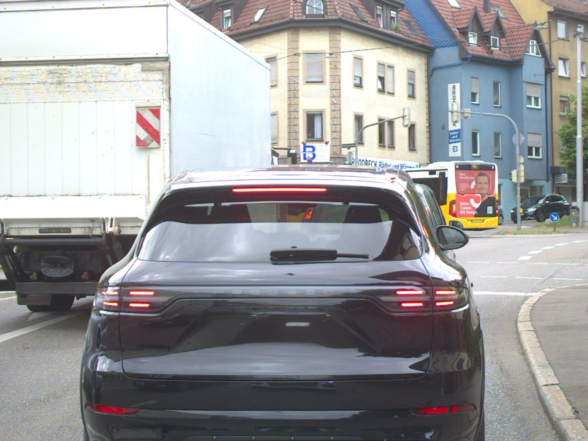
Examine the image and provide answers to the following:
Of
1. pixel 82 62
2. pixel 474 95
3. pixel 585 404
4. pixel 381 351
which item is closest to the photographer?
pixel 381 351

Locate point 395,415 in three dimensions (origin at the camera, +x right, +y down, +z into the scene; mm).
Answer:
(457, 865, 5637)

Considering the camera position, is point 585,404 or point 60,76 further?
point 60,76

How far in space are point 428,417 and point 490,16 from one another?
247 ft

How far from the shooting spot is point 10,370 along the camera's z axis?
1089 cm

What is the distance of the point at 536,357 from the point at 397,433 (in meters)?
5.88

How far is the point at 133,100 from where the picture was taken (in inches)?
521

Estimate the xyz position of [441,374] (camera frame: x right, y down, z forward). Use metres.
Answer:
(0.66, 0.68, 5.60)

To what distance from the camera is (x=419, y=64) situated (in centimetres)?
7620

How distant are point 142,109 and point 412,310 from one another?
8042mm

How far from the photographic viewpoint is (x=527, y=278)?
21.9 meters

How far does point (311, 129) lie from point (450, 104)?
43.1ft

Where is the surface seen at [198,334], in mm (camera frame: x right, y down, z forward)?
(-429, 507, 5654)

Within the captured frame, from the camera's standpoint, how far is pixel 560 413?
827cm

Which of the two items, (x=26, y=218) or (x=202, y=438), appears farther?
(x=26, y=218)

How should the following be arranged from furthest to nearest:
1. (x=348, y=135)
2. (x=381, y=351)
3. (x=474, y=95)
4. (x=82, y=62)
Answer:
(x=474, y=95) → (x=348, y=135) → (x=82, y=62) → (x=381, y=351)

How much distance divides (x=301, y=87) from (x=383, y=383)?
64.0 metres

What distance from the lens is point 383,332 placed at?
5.52m

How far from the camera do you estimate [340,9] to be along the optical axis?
227ft

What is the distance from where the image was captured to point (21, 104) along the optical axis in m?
13.4

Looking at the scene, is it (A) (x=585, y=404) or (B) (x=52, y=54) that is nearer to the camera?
(A) (x=585, y=404)

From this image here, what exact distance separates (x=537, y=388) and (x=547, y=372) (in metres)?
0.27

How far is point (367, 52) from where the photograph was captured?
70978 millimetres
